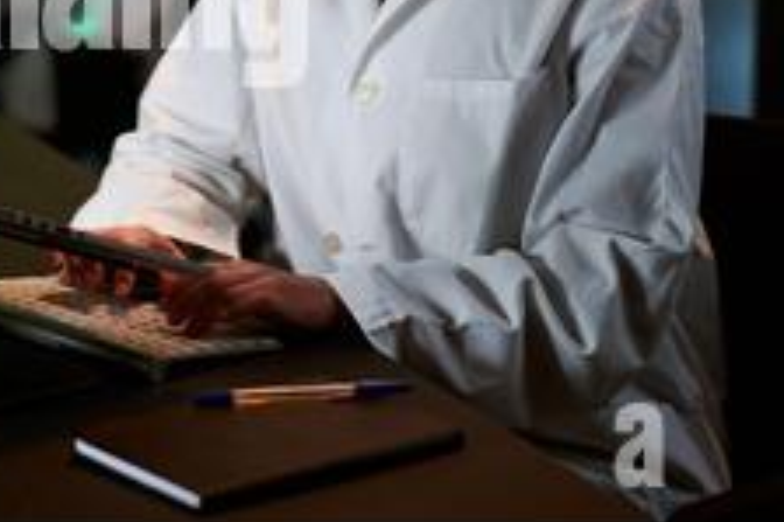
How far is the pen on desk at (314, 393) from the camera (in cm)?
139.6
